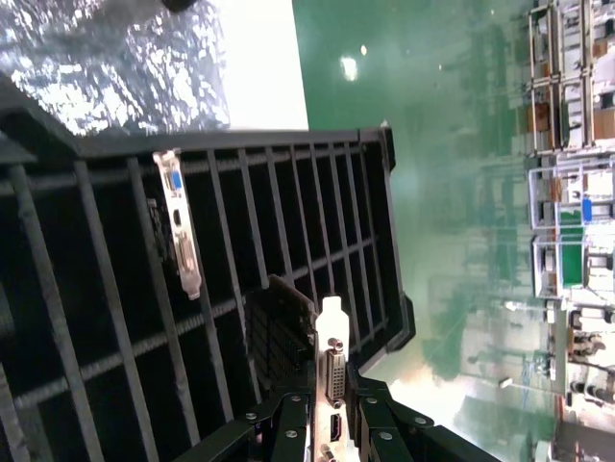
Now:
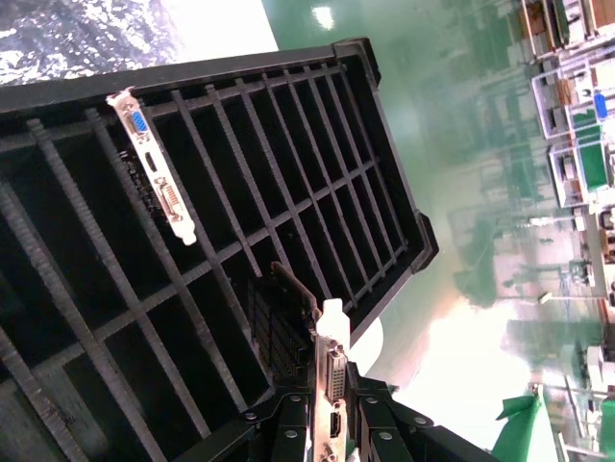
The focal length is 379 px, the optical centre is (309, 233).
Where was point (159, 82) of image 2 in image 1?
[200, 145]
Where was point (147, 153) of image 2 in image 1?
[176, 210]
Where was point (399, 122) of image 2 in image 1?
[400, 185]
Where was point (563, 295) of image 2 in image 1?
[523, 383]
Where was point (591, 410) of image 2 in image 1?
out of view
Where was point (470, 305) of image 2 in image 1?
[432, 374]
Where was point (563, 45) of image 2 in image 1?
[562, 147]
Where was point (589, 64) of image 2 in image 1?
[582, 170]
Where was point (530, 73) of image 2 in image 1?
[529, 165]
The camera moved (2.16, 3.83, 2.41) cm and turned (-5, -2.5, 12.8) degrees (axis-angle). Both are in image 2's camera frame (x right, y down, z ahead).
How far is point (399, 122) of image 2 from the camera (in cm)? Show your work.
Match in image 1: (400, 185)
Lens distortion: small
With the camera's turn undone = (400, 185) rotated by (5, 2.5, -12.8) degrees = (402, 129)
Shift in y = 129 - 122 = 7 px, too small to triangulate
Estimated depth: about 243.4 cm
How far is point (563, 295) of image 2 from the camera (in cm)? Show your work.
Match in image 1: (523, 383)
Lens distortion: small
With the camera's turn undone = (523, 383) rotated by (5, 2.5, -12.8) degrees = (564, 297)
Shift in y = 297 - 295 = 2 px, too small to triangulate
Estimated depth: about 555.8 cm
